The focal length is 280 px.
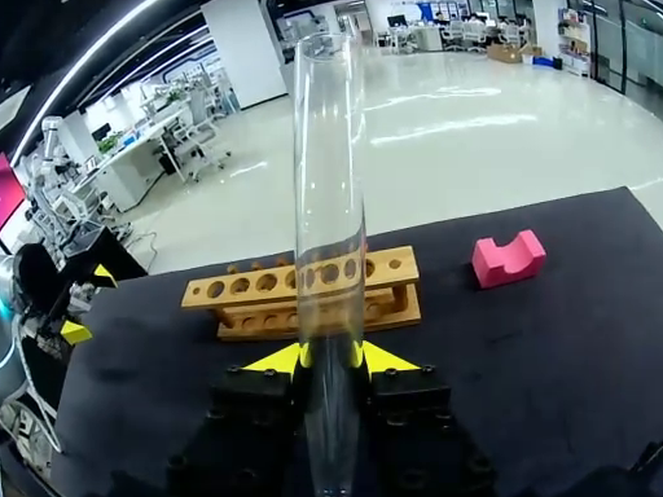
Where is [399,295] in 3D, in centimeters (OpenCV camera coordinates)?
(6.6, 4.6, 25.7)

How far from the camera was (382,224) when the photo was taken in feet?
5.333

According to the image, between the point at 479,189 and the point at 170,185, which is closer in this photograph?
the point at 479,189

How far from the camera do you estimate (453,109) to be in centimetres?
260.9

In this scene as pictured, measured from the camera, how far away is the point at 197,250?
1.856 m

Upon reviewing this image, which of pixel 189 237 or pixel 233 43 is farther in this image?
pixel 233 43

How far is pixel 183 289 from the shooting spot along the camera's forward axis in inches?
15.51

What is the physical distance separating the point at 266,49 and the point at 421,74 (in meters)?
2.697

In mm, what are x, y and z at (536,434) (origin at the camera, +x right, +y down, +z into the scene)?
(182, 169, 149)

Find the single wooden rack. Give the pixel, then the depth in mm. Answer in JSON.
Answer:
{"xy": [391, 265], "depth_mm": 231}

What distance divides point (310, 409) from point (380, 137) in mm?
2632

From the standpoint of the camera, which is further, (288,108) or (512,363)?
(288,108)

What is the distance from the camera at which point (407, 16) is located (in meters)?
4.355

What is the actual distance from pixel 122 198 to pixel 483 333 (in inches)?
158.43

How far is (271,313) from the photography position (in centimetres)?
30.7

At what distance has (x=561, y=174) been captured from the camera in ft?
5.037

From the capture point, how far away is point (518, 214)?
330 millimetres

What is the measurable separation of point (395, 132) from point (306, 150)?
2660 mm
